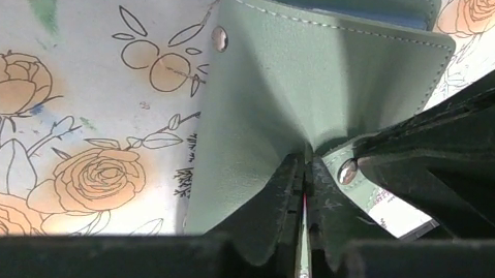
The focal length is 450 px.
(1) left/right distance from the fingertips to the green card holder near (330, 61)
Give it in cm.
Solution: right: 0.8 cm
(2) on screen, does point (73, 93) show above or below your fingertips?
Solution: above
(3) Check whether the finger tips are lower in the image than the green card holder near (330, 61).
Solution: yes
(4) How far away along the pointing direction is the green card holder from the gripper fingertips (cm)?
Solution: 1.2 cm
